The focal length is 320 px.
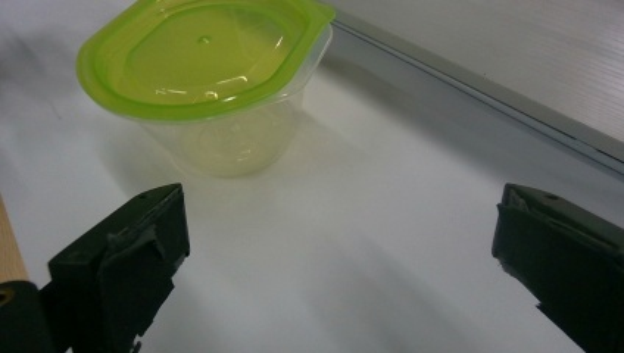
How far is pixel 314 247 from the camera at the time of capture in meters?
0.149

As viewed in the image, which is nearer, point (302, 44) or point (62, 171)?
point (302, 44)

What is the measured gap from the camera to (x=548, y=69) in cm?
18.0

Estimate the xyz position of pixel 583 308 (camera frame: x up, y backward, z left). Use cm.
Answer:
(-2.7, -6.4, -5.5)

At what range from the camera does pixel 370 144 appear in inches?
7.09

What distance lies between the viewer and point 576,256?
0.065m

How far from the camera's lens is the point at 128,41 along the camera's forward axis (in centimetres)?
14.7

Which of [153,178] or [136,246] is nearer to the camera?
[136,246]

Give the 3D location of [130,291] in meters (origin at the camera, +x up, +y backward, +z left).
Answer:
(-0.024, -0.065, 0.037)

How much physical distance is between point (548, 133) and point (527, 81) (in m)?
0.031

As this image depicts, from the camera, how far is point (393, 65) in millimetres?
216

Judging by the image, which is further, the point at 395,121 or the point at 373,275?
the point at 395,121

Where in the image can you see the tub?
(209, 81)

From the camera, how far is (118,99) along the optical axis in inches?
4.87

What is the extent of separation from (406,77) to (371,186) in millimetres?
88

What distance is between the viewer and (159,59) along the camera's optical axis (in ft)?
0.475

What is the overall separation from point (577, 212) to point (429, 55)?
15.1cm

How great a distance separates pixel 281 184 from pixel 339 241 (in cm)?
4.4
